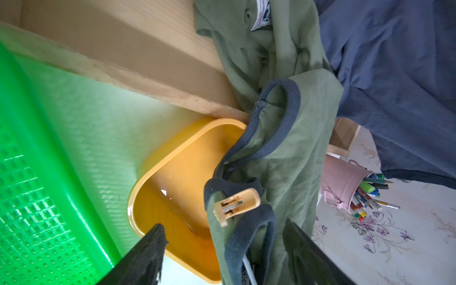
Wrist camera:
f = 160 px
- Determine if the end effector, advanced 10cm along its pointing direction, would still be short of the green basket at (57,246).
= no
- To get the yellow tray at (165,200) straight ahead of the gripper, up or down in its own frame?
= down
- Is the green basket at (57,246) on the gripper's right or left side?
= left
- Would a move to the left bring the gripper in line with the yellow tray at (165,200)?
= yes
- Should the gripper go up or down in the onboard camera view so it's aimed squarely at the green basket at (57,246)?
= down
